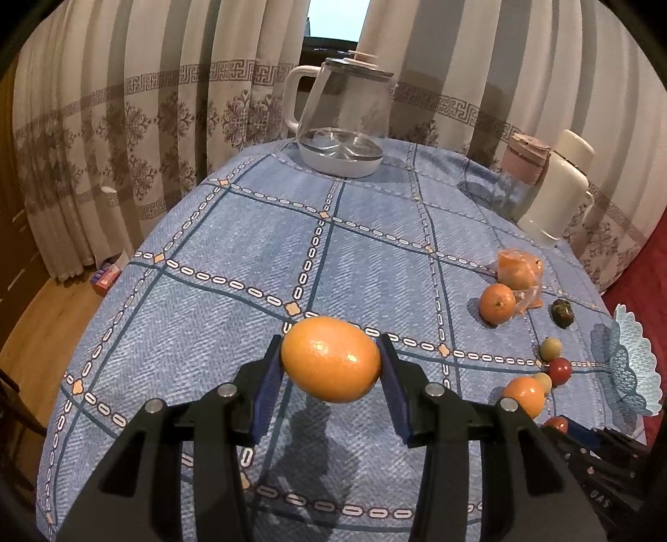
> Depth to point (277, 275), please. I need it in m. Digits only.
0.212
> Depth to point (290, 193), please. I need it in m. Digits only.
0.302
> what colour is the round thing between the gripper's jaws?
it's orange.
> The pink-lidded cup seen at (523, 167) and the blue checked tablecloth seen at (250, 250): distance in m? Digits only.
0.476
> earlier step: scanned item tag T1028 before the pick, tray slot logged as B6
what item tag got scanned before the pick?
tag T1028
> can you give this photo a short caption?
gripper holding a fruit over a table
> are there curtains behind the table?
yes, there are striped curtains hanging behind it.
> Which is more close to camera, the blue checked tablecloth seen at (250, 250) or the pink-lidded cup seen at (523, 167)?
blue checked tablecloth
